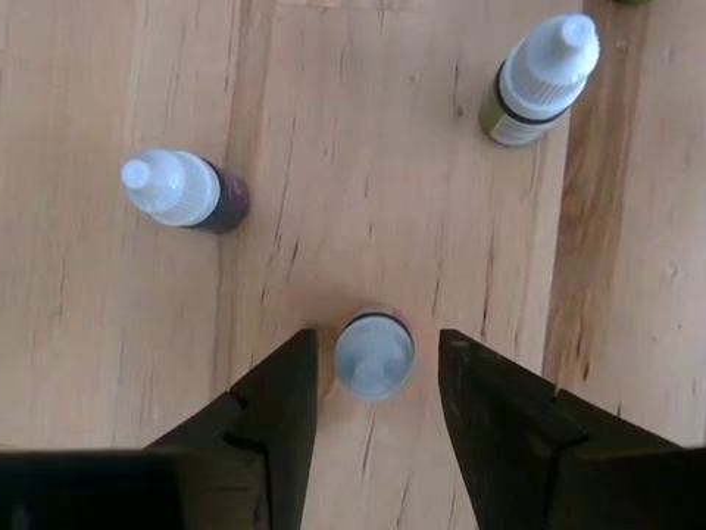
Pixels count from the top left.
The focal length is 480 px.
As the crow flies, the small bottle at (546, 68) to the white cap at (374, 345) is 0.07 meters.
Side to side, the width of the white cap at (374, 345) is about 0.02 meters.
